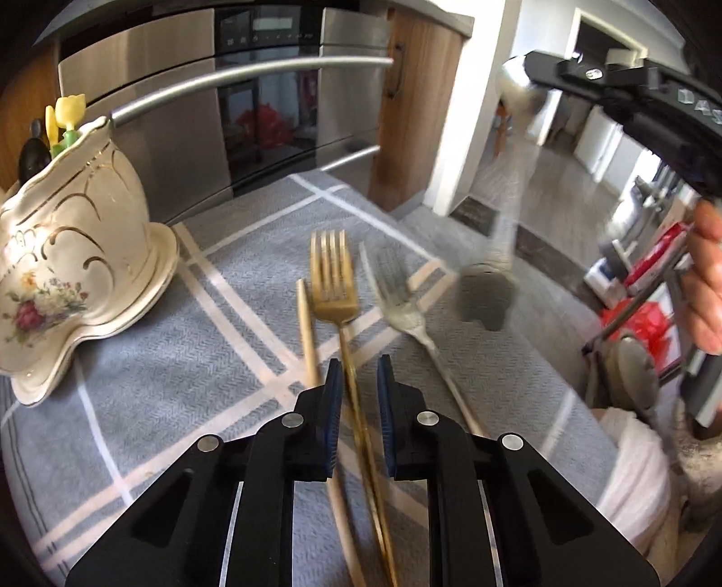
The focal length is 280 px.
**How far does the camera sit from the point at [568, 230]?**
Approximately 1272 mm.

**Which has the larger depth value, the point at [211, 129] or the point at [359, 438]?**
The point at [211, 129].

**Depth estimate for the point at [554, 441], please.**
Approximately 116 mm.

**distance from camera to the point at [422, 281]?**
Approximately 178 mm.

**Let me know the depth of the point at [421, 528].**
Approximately 92 mm.

